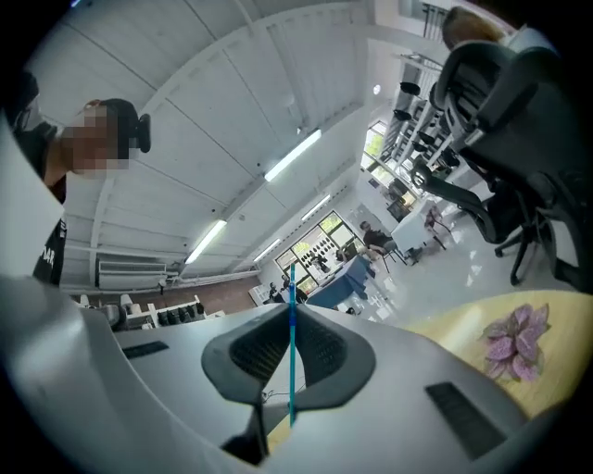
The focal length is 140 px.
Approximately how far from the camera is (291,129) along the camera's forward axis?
6.580ft

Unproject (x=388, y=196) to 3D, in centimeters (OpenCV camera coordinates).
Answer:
(378.1, -157.3, 494.5)

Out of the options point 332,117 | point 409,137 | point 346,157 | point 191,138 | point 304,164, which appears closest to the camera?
point 191,138

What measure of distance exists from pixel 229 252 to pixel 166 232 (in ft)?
6.89

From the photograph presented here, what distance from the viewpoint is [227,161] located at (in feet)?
5.97

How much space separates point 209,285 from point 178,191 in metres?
3.24

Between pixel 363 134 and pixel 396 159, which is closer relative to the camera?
pixel 396 159

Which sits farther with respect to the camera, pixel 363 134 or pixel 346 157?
pixel 346 157

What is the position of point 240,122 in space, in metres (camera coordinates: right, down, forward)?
(-0.716, -1.477, 1.465)

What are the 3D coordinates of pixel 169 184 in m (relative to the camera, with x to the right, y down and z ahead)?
(-1.721, -0.694, 1.460)

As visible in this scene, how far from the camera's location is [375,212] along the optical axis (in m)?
5.01

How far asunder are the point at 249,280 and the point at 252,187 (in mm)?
4438

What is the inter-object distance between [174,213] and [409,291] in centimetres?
368.4

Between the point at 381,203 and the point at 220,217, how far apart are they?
5.54 metres

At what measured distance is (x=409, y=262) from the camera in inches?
81.51

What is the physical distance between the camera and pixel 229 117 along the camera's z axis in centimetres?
131.7

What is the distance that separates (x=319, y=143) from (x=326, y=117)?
1.845 feet

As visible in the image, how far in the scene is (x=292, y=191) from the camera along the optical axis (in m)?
3.53

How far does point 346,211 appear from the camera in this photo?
538.2cm

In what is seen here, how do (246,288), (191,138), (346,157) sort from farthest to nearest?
(246,288) > (346,157) > (191,138)

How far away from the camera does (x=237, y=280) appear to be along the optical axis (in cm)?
507.5

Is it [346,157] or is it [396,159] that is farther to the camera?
[346,157]

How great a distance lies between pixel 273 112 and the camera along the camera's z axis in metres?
1.60
